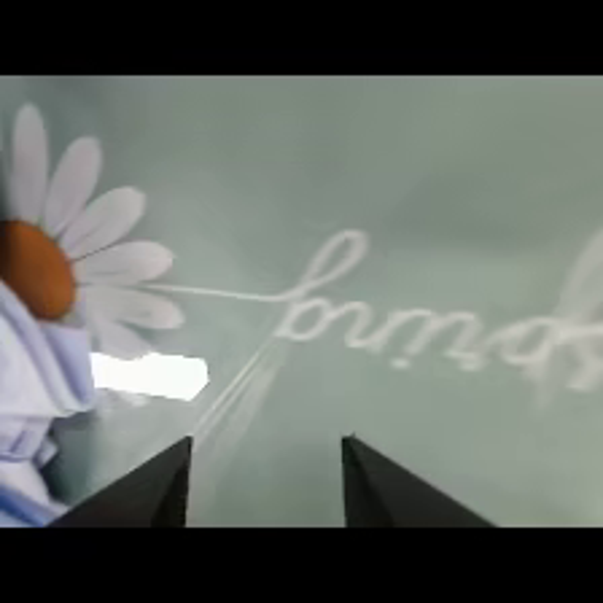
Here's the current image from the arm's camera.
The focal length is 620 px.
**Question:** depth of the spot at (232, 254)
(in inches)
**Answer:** about 7.6in

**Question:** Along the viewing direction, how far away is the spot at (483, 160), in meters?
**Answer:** about 0.153m

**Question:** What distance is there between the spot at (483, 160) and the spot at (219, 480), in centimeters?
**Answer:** about 15.4cm

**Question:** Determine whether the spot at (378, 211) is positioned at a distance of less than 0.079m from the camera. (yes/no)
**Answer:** no

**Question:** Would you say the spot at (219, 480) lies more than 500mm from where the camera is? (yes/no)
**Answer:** no

